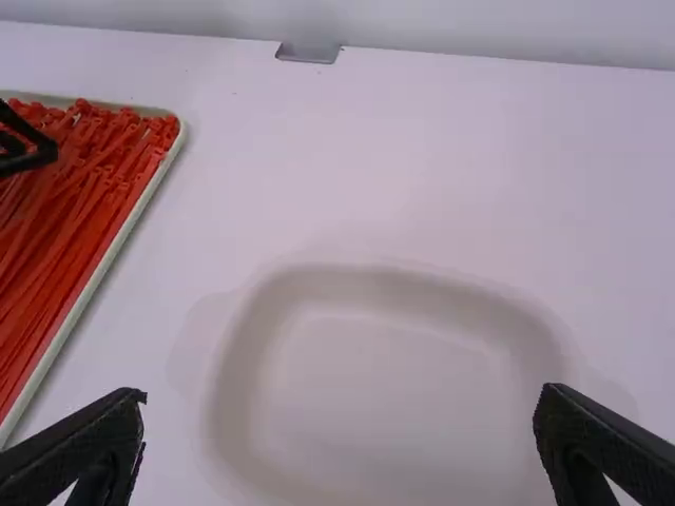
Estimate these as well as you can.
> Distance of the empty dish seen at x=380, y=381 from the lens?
Roughly 25.1 cm.
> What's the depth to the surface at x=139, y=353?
27.4 cm.
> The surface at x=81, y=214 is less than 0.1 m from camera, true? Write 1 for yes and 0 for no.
0
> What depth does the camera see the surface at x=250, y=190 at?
Approximately 33.8 cm.
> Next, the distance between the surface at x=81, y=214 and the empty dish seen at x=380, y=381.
approx 25.9 cm
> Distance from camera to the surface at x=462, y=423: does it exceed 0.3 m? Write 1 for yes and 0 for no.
0
